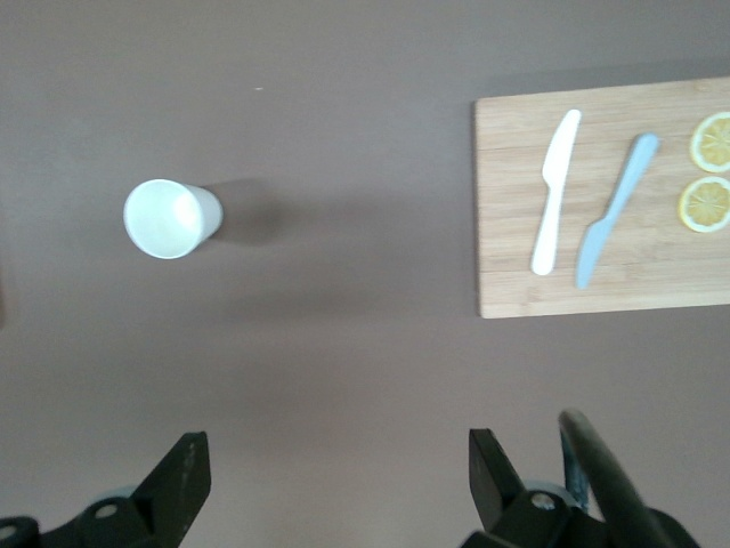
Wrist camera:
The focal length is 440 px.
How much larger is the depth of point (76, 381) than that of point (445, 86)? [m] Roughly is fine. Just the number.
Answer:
0.09
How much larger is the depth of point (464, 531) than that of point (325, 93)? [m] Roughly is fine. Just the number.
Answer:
0.11
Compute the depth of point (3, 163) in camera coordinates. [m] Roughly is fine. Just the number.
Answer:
0.50
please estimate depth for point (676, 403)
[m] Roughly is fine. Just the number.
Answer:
0.53
